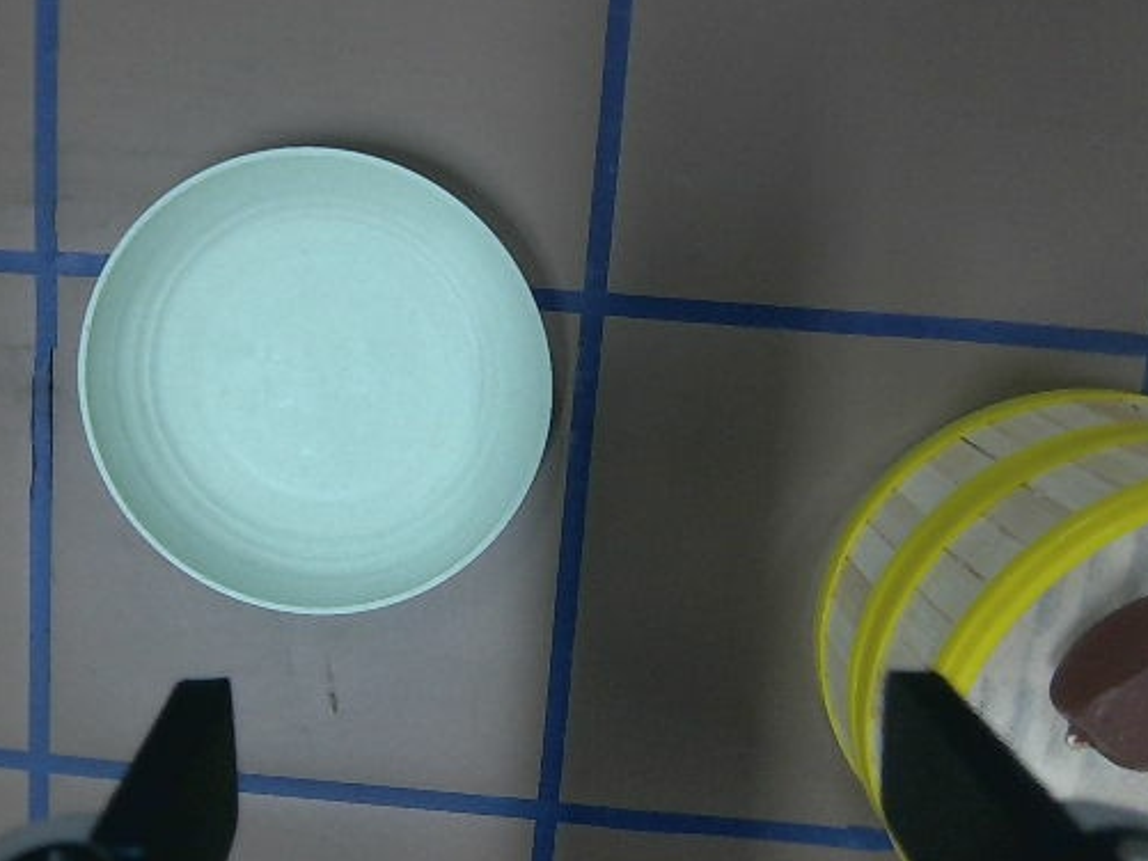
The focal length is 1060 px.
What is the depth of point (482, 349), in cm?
46.4
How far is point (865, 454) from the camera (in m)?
0.47
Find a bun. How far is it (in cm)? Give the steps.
Location: (1133, 681)
Edge pixels: (1122, 607), (1122, 765)
Size in the image = 765 - 607 = 158 px
True size ≈ 5.7 cm
Depth = focal length × true size / size in the image = 1060 × 5.7 / 158 = 38.2 cm
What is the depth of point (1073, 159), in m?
0.45
